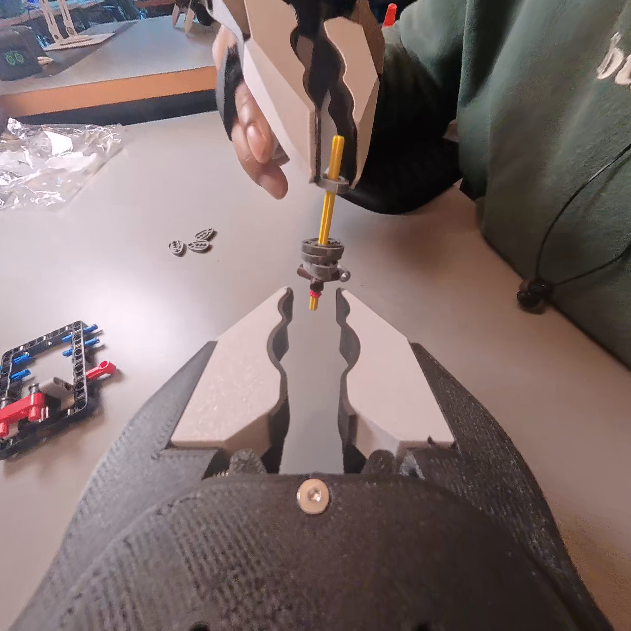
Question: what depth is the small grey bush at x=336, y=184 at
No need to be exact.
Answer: 11 centimeters

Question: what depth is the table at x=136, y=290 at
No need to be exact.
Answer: 25 centimeters

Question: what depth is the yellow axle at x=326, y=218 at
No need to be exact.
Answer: 12 centimeters

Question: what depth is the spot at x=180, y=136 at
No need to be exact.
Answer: 47 centimeters

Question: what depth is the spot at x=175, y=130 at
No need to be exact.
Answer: 48 centimeters

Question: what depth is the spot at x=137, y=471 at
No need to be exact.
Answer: 6 centimeters

